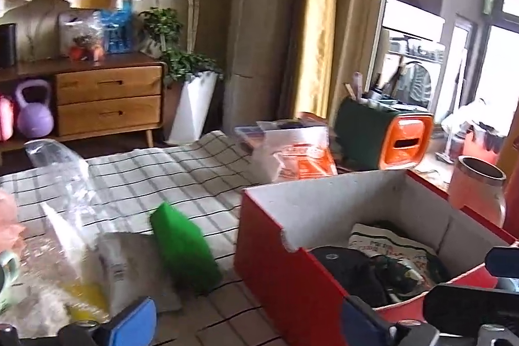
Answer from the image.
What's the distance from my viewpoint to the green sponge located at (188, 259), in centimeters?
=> 37.8 centimeters.
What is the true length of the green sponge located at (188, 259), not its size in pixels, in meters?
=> 0.113 meters.
